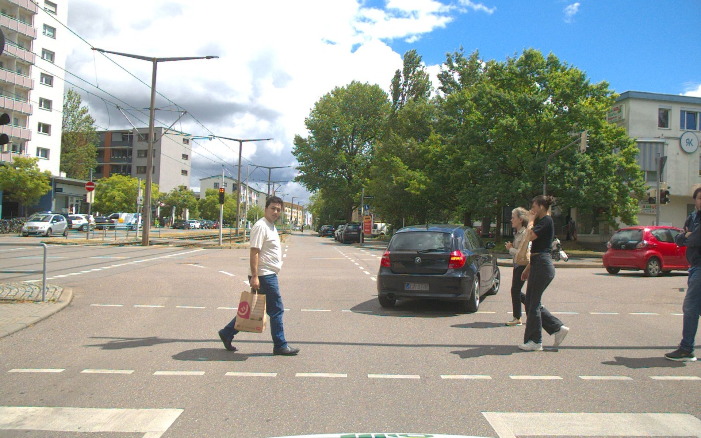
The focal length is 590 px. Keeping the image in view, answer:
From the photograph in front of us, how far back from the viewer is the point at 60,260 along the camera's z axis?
19687mm

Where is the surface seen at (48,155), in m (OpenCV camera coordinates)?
(-36.52, -6.81, 69.84)

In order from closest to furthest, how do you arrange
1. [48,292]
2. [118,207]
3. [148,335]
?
[148,335] → [48,292] → [118,207]

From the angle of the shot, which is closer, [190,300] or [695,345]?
[695,345]

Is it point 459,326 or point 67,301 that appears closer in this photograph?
point 459,326

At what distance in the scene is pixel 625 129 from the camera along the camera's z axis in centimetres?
3711

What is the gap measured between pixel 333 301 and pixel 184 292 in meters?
3.13

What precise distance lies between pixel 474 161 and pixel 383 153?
55.4 ft

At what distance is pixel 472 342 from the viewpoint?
7.46m

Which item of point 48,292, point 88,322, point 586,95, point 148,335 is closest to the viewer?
point 148,335

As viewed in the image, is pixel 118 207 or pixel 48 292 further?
pixel 118 207

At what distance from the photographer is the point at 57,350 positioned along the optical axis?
21.7 ft

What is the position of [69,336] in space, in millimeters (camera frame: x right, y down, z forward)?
(-3595, 1450, 7390)

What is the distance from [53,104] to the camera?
2768 inches

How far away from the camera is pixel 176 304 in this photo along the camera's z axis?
399 inches

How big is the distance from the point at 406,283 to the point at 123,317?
171 inches

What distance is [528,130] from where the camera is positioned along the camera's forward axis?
36689 millimetres

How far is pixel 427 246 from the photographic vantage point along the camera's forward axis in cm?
1005

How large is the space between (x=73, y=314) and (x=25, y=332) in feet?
4.77

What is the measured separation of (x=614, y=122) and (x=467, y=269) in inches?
1494

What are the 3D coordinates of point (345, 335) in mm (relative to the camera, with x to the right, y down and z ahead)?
(-140, 1500, 7704)

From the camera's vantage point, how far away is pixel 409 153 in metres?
46.8

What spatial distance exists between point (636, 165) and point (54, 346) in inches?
1608
